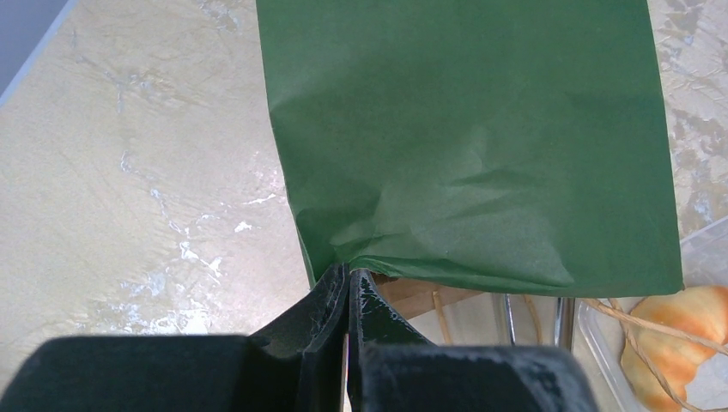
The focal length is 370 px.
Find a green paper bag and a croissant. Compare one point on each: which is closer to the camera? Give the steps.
Green paper bag: pixel (469, 111), depth: about 20.0 cm
Croissant: pixel (691, 311), depth: about 27.0 cm
Comparison: 20.0 < 27.0
Closer to the camera: green paper bag
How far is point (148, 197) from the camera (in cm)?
29.7
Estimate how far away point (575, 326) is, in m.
0.303
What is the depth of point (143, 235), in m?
0.296
